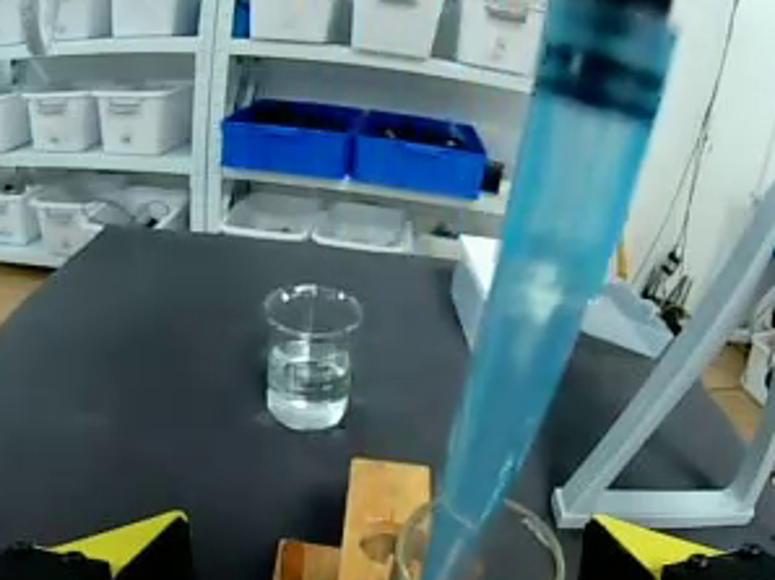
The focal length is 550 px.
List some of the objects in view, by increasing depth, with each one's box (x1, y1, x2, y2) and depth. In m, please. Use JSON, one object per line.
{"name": "glass beaker", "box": [263, 283, 361, 432], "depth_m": 0.367}
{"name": "blue plastic bin", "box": [221, 99, 364, 179], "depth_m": 1.580}
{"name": "blue plastic bin", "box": [351, 112, 486, 200], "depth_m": 1.597}
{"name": "white plastic bin", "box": [26, 91, 99, 153], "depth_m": 1.608}
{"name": "white plastic bin", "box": [94, 83, 192, 156], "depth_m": 1.627}
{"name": "white plastic bin", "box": [221, 192, 325, 242], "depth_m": 2.020}
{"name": "white plastic bin", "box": [312, 203, 414, 252], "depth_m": 2.031}

